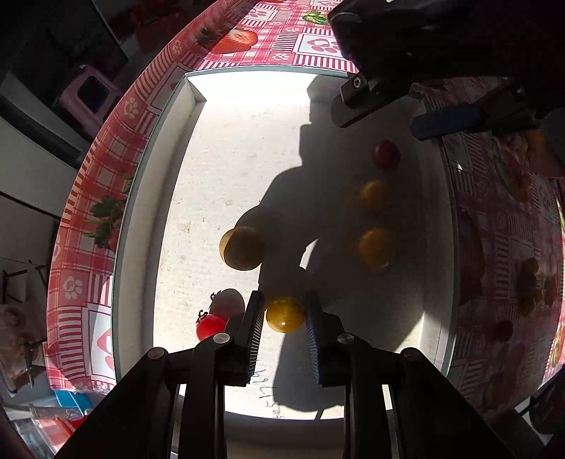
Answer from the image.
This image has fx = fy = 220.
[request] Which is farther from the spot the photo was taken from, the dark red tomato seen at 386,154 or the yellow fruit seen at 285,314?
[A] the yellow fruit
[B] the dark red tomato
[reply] B
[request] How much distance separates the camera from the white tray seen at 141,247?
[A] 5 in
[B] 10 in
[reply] A
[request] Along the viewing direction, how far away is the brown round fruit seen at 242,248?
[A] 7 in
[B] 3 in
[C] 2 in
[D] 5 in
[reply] D
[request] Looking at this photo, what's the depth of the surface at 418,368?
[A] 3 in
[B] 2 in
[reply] B
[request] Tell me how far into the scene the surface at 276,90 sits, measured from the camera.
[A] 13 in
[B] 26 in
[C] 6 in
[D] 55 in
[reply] C
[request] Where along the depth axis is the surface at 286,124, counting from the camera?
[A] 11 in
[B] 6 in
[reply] B
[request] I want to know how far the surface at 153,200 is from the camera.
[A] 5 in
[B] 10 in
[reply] A
